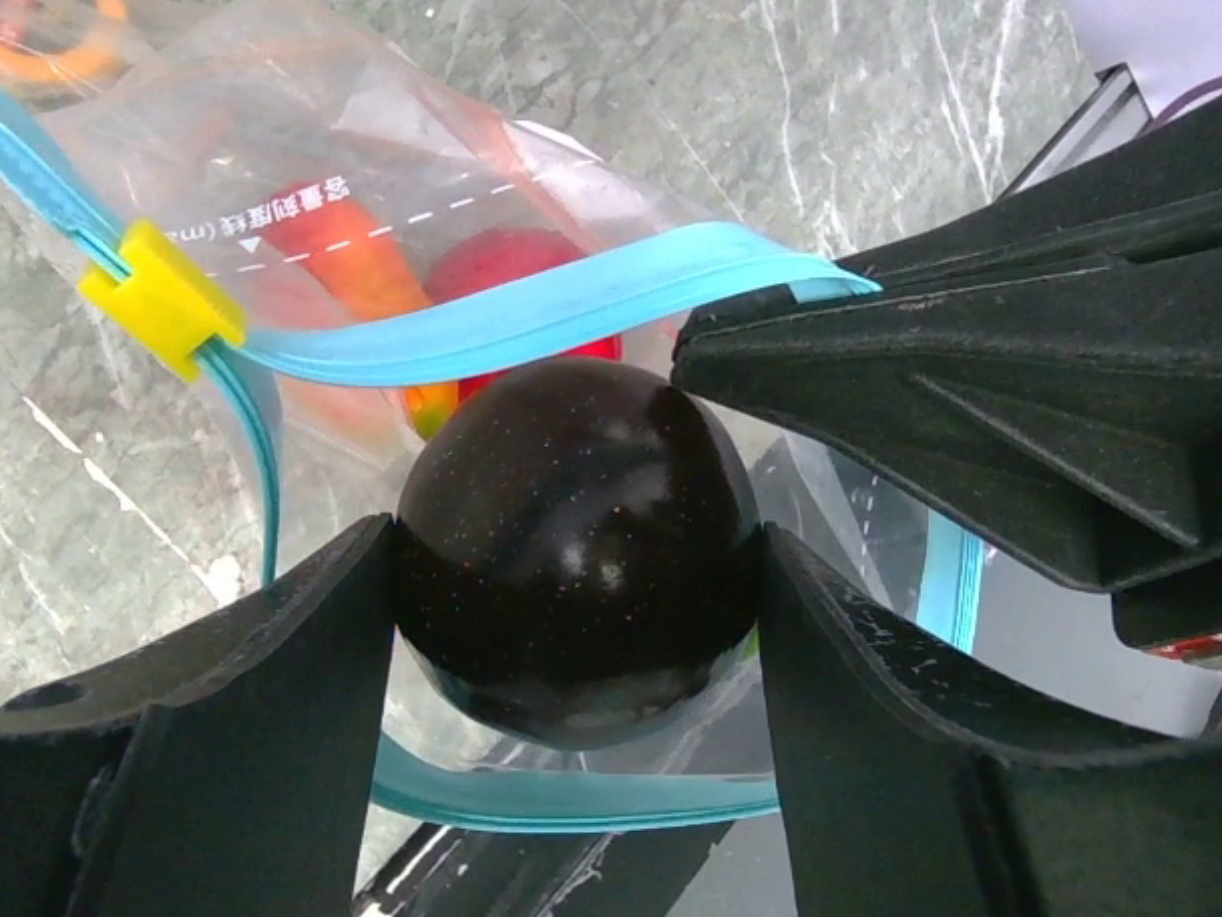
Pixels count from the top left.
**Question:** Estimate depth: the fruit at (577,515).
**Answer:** About 12.3cm from the camera.

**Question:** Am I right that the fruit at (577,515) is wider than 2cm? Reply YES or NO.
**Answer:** YES

